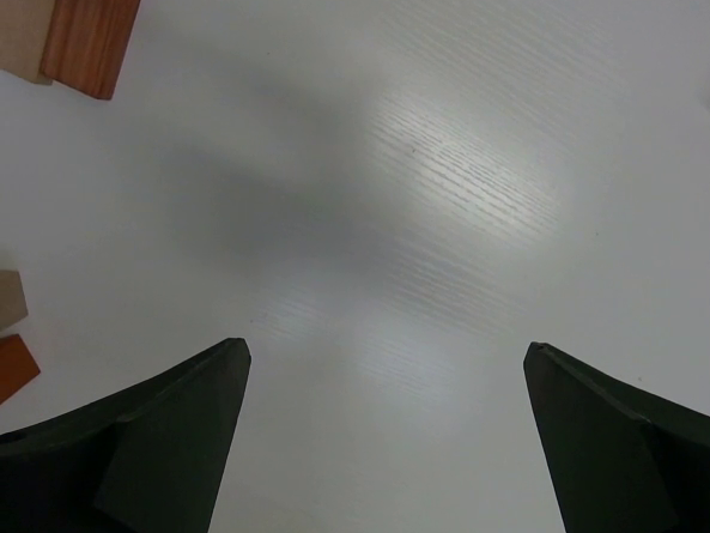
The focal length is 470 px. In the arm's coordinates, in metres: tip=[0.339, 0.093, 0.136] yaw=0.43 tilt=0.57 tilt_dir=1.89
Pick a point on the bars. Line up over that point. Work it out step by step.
Bars: at (86, 34)
Where the gripper would land: (367, 248)
Offset right in the picture ~ -0.139 m
Offset up in the picture ~ 0.117 m
Picture right, in the arm's axes = (cos(yaw), sin(yaw)) = (cos(0.43), sin(0.43)) = (0.909, 0.417)
Picture up, in the arm's axes = (-sin(yaw), cos(yaw)) = (-0.417, 0.909)
Move = offset right * picture right + offset up * picture up = -0.139 * (0.909, 0.417) + 0.117 * (-0.417, 0.909) = (-0.175, 0.048) m
New position = tip + move = (0.339, 0.093) + (-0.175, 0.048) = (0.164, 0.141) m
Length of the move = sqrt((-0.175)**2 + 0.048**2) = 0.181 m
Lined up to begin with (within 0.02 m)? 0.181 >= 0.02, so no
